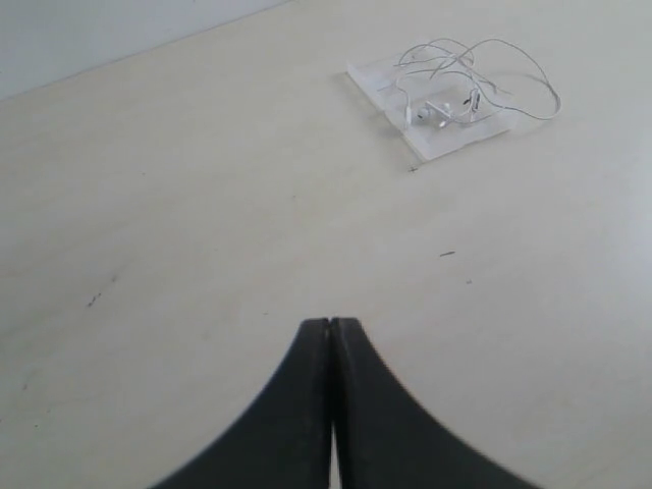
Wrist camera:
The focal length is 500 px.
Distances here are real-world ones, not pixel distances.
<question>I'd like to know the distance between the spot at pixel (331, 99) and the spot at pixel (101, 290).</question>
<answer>32.3 cm.</answer>
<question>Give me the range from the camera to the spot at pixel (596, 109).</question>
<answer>54.2 cm.</answer>
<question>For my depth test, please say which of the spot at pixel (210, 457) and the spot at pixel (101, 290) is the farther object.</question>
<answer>The spot at pixel (101, 290).</answer>
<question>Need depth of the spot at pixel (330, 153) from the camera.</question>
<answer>52.9 cm.</answer>
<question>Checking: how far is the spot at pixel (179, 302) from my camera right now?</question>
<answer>42.5 cm.</answer>
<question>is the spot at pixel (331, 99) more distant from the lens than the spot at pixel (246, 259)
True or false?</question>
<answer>True.</answer>
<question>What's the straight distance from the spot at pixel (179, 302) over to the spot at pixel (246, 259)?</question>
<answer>6.7 cm.</answer>
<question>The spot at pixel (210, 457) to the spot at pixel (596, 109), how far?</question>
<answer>58.7 cm.</answer>
